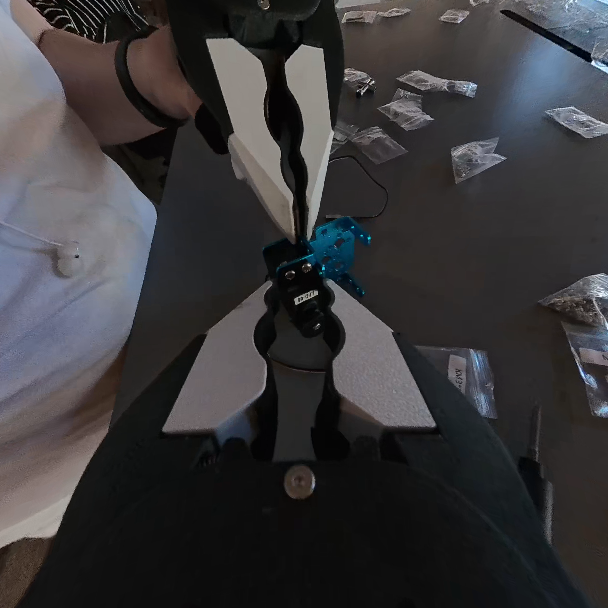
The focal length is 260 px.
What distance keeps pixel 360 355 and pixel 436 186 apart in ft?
0.800

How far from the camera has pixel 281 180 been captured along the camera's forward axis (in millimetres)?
140

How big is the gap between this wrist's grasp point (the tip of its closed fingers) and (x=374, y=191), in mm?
161

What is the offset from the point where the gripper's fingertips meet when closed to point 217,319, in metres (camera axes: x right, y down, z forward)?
(-0.065, 0.025, 0.042)

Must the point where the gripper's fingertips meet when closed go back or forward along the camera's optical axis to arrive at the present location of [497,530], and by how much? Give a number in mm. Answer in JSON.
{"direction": "back", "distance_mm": 109}

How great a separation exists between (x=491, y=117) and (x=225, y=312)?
384mm

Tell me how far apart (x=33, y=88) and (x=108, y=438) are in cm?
23.8

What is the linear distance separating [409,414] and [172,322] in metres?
0.184

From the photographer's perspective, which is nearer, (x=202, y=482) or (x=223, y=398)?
(x=202, y=482)

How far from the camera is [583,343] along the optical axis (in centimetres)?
16.6

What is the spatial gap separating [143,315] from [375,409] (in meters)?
0.198

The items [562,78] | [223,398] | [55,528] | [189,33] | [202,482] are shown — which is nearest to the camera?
[202,482]

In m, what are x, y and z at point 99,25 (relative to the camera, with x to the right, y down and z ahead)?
(-0.993, -1.353, 1.240)

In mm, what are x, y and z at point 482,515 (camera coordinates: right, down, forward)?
(34, 40, 49)

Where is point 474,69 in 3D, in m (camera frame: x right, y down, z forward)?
(0.249, -0.344, 0.373)

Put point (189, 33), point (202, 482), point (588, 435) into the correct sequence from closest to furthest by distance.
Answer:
1. point (202, 482)
2. point (189, 33)
3. point (588, 435)

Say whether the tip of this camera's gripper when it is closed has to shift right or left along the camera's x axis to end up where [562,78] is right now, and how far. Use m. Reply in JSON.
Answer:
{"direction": "right", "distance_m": 0.347}

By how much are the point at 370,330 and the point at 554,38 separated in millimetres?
662

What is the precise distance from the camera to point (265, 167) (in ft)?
0.446

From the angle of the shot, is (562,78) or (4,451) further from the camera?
(562,78)

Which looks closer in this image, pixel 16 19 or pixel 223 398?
pixel 223 398

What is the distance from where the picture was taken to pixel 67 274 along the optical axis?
0.530 feet

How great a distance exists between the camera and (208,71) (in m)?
0.122

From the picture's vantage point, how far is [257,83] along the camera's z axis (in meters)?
0.130

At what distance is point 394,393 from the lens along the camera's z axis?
0.072 metres

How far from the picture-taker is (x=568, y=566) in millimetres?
117

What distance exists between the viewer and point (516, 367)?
0.163m
